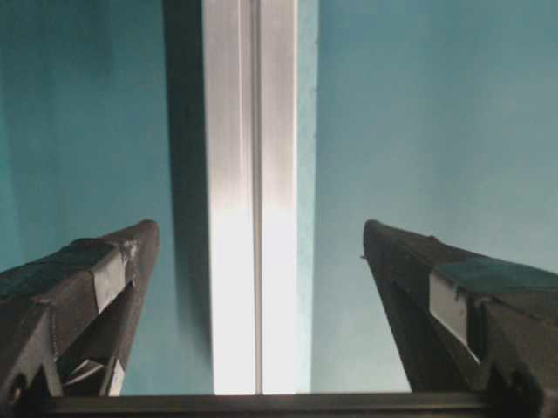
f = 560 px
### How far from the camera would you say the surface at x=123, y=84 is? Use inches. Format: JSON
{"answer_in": 8.4}

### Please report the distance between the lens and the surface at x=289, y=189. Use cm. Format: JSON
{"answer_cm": 19.9}

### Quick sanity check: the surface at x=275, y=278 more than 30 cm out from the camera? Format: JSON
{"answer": false}

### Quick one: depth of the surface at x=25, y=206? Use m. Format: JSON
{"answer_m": 0.223}

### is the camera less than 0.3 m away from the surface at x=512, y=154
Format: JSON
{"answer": true}

